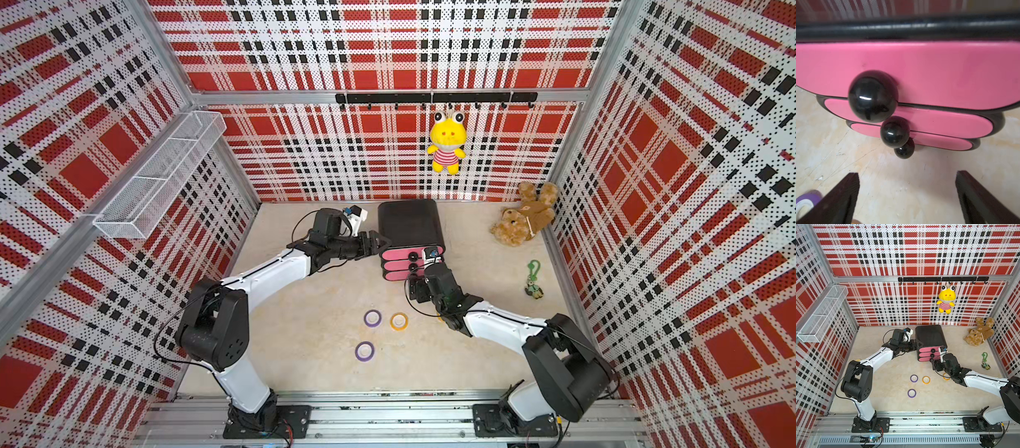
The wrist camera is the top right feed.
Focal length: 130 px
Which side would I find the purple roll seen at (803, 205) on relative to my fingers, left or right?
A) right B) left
B
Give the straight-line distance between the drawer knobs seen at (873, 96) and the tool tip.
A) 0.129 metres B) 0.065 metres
B
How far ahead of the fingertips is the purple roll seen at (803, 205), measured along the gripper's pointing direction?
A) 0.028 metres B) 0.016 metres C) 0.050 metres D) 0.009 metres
C
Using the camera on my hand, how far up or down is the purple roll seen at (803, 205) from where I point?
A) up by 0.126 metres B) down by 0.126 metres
B
